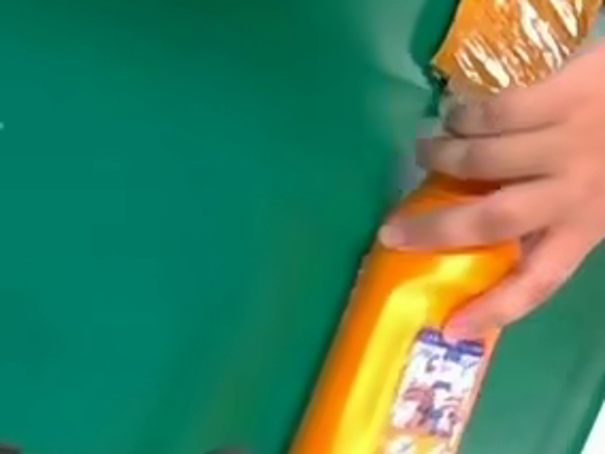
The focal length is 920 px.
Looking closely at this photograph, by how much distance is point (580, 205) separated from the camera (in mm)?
413

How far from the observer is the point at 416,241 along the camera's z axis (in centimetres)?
42.2

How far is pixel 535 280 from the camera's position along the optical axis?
1.419 feet

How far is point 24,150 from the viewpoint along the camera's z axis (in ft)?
1.027

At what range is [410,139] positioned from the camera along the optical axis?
456mm

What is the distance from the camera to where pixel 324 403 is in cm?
44.4

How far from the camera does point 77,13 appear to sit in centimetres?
31.3

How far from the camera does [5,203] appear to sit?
31.4 centimetres
